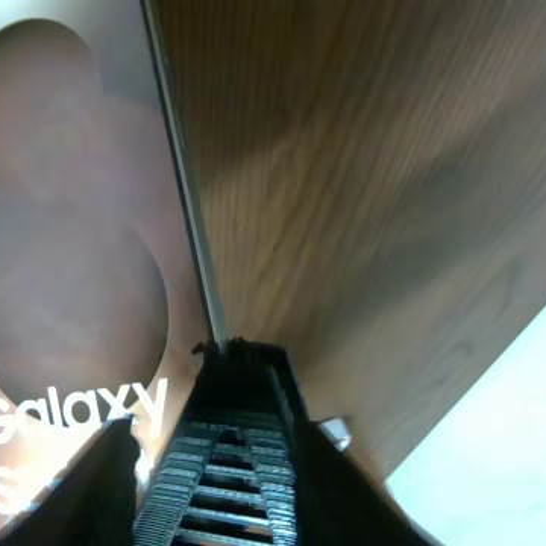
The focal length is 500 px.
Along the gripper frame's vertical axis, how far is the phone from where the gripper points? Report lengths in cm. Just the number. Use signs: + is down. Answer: -1.2
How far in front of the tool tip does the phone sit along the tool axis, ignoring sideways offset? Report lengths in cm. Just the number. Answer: 3.9
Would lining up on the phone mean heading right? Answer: no
